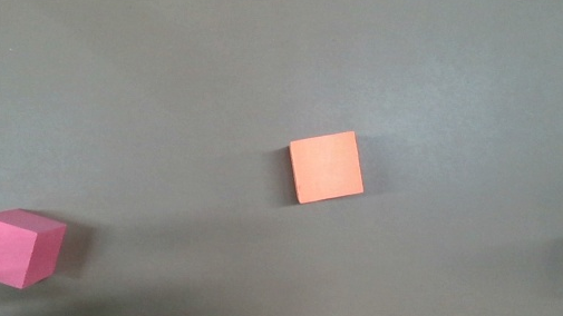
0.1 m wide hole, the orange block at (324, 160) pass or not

yes

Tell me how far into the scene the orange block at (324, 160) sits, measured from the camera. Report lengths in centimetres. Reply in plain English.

The orange block at (324, 160) sits 40.7 cm from the camera.

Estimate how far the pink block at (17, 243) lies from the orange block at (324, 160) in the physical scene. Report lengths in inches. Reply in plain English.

The real-world distance between the orange block at (324, 160) and the pink block at (17, 243) is approximately 12.1 in.

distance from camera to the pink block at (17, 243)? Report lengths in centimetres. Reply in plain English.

In camera coordinates, the pink block at (17, 243) has a depth of 41.5 cm.

